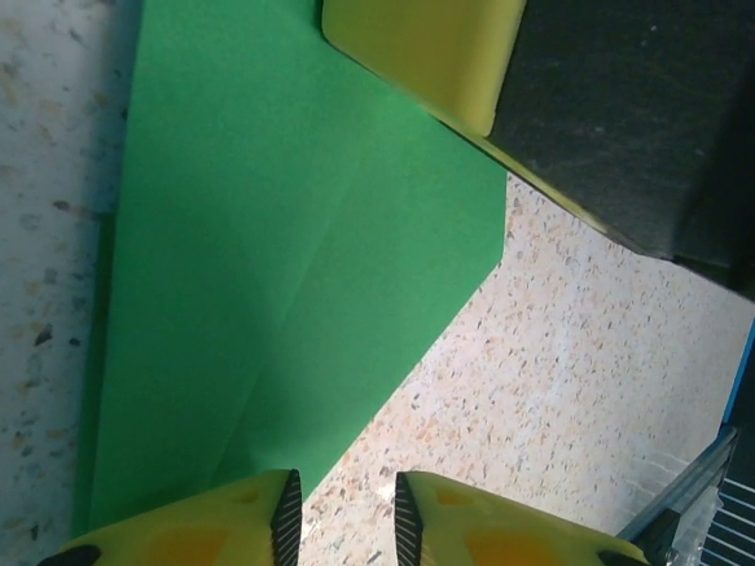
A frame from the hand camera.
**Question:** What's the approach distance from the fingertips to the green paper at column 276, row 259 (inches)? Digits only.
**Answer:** 0.9

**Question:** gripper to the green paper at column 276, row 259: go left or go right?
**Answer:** left

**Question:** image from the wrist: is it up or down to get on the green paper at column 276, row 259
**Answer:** up

